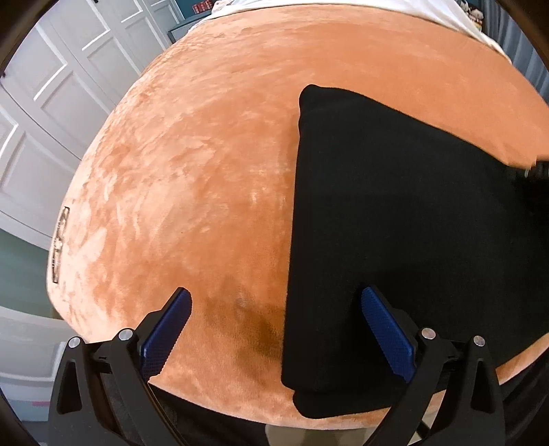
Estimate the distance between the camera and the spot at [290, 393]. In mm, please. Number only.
119
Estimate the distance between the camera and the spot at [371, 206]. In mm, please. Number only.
156
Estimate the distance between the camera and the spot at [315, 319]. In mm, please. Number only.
133
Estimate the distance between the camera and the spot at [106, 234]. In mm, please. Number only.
194
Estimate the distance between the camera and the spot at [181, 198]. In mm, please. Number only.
190
